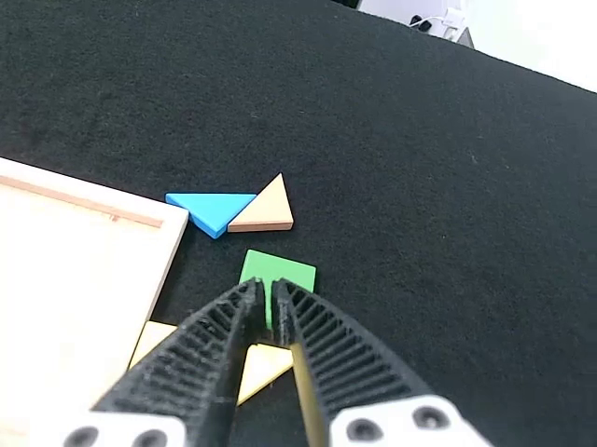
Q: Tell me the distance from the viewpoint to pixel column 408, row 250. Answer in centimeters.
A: 23
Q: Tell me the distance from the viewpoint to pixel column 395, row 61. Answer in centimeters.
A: 33
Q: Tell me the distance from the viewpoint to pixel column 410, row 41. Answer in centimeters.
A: 35
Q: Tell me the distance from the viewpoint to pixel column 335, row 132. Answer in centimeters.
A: 27
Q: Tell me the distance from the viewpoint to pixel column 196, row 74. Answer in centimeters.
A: 27
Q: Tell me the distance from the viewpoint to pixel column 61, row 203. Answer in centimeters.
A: 20
